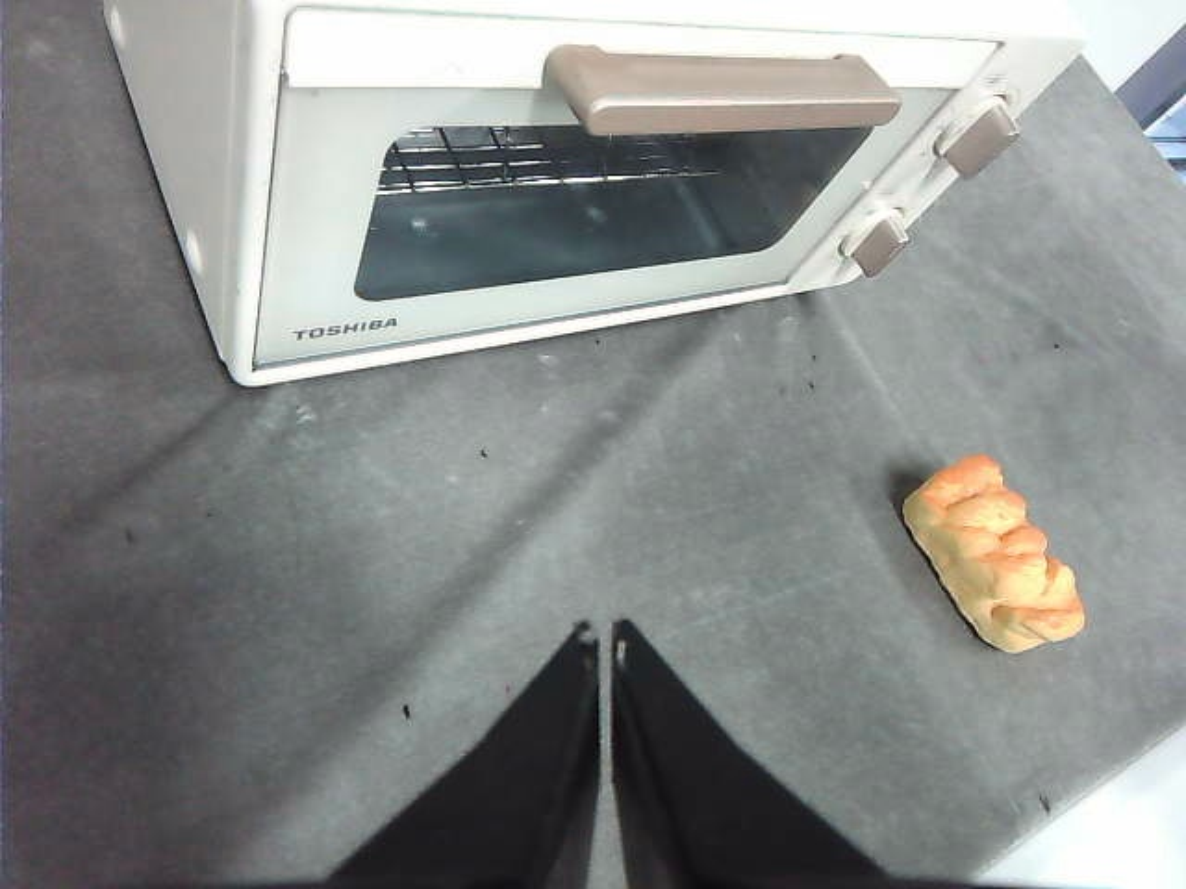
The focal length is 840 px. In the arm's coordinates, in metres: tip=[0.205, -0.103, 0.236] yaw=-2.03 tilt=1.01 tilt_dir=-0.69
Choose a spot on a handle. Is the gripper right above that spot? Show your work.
Handle: at (619, 93)
Spot straight below the gripper: (399, 855)
Offset right in the image ≈ 0.009 m
Offset up in the image ≈ 0.164 m
Image right, in the arm's axes = (cos(yaw), sin(yaw)) = (cos(-2.03), sin(-2.03)) = (-0.443, -0.896)
Image up, in the arm's axes = (-sin(yaw), cos(yaw)) = (0.896, -0.443)
Move = offset right · image right + offset up · image up = 0.009 · (-0.443, -0.896) + 0.164 · (0.896, -0.443) = (0.143, -0.081) m
Target = tip + move = (0.205, -0.103) + (0.143, -0.081) = (0.348, -0.184) m
Length of the move = √(0.143² + (-0.081)²) = 0.164 m
Lined up (within 0.02 m)? 0.164 ≥ 0.02, so no
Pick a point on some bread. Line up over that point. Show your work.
Bread: at (1014, 593)
Spot straight below the gripper: (399, 855)
Offset right in the image ≈ 0.285 m
Offset up in the image ≈ 0.129 m
Image right, in the arm's axes = (cos(yaw), sin(yaw)) = (cos(-2.03), sin(-2.03)) = (-0.443, -0.896)
Image up, in the arm's axes = (-sin(yaw), cos(yaw)) = (0.896, -0.443)
Move = offset right · image right + offset up · image up = 0.285 · (-0.443, -0.896) + 0.129 · (0.896, -0.443) = (-0.011, -0.313) m
Target = tip + move = (0.205, -0.103) + (-0.011, -0.313) = (0.194, -0.416) m
Length of the move = √((-0.011)² + (-0.313)²) = 0.313 m
Lined up to begin with (within 0.02 m)? 0.313 ≥ 0.02, so no
